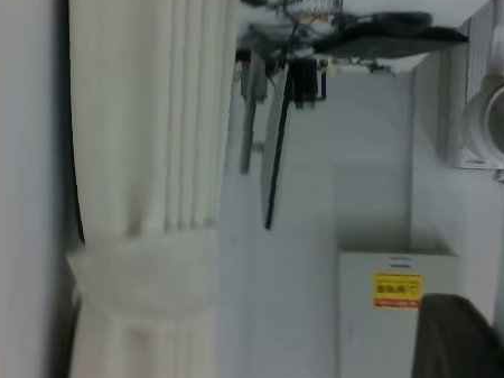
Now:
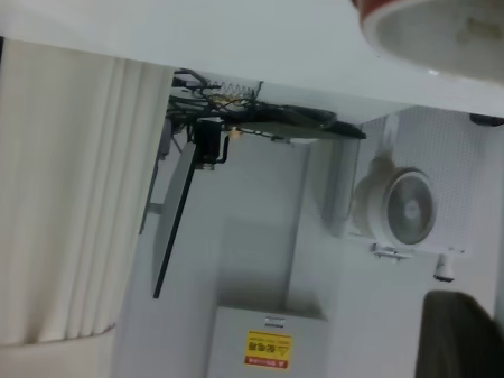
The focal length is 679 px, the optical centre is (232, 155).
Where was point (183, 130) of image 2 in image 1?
[278, 71]
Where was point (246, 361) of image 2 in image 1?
[377, 304]
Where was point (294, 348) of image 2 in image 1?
[424, 287]
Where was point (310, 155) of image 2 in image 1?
[416, 85]
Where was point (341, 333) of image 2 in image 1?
[472, 267]
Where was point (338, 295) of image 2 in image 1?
[465, 228]
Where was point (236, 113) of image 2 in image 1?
[326, 37]
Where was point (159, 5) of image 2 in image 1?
out of view
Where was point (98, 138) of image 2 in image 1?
[169, 24]
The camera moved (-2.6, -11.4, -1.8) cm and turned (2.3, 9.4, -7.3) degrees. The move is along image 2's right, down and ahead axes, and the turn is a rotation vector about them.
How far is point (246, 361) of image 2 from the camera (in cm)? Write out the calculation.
In image 1: (377, 304)
Lens distortion: small
With the camera's turn undone = (377, 304) rotated by (-2.3, -9.4, 7.3) degrees = (243, 340)
Parallax in y = 340 - 361 = -21 px
Pixels from centre = 340 - 155 = 185 px
Depth = (focal length · move down - pixels from centre · move ahead) / parallax = (679 · (-11.4) - 185 · (-1.8)) / (-21) = (-7740.6 - (-333)) / (-21) = -7407.6 / (-21) = 352.7 cm
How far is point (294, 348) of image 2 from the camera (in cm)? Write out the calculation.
In image 1: (424, 287)
Lens distortion: small
With the camera's turn undone = (424, 287) rotated by (-2.3, -9.4, 7.3) degrees = (290, 327)
Parallax in y = 327 - 348 = -21 px
Pixels from centre = 327 - 155 = 172 px
Depth = (focal length · move down - pixels from centre · move ahead) / parallax = (679 · (-11.4) - 172 · (-1.8)) / (-21) = (-7740.6 - (-309.6)) / (-21) = -7431 / (-21) = 353.9 cm
